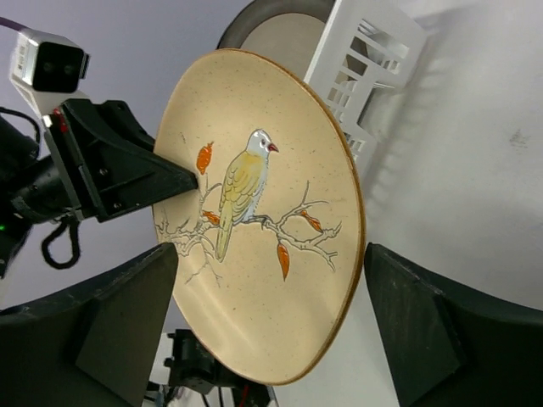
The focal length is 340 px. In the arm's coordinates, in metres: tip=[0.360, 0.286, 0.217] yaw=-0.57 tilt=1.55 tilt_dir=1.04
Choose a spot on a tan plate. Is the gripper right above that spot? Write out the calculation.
Tan plate: at (268, 273)
Where the gripper would land: (317, 263)
Gap right in the picture ≈ -0.041 m
Gap up in the picture ≈ 0.012 m (measured parallel to the ground, though from here the point appears below the landing spot)
Picture right, in the arm's axes = (cos(yaw), sin(yaw)) = (cos(-0.57), sin(-0.57)) = (0.842, -0.540)
Picture up, in the arm's axes = (-sin(yaw), cos(yaw)) = (0.540, 0.842)
Move = gap right * picture right + gap up * picture up = -0.041 * (0.842, -0.540) + 0.012 * (0.540, 0.842) = (-0.028, 0.032) m
New position = tip + move = (0.360, 0.286) + (-0.028, 0.032) = (0.332, 0.318) m
Length of the move = sqrt((-0.028)^2 + 0.032^2) = 0.043 m
Lined up (within 0.02 m)? 0.043 >= 0.02, so no
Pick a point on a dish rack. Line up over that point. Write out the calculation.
Dish rack: at (370, 46)
Where the gripper would land: (317, 263)
Gap right in the picture ≈ 0.003 m
Gap up in the picture ≈ 0.309 m
Picture right, in the arm's axes = (cos(yaw), sin(yaw)) = (cos(-0.57), sin(-0.57)) = (0.842, -0.540)
Picture up, in the arm's axes = (-sin(yaw), cos(yaw)) = (0.540, 0.842)
Move = gap right * picture right + gap up * picture up = 0.003 * (0.842, -0.540) + 0.309 * (0.540, 0.842) = (0.169, 0.259) m
New position = tip + move = (0.360, 0.286) + (0.169, 0.259) = (0.529, 0.545) m
Length of the move = sqrt(0.169^2 + 0.259^2) = 0.309 m
Lined up before moving (within 0.02 m)? 0.309 >= 0.02, so no
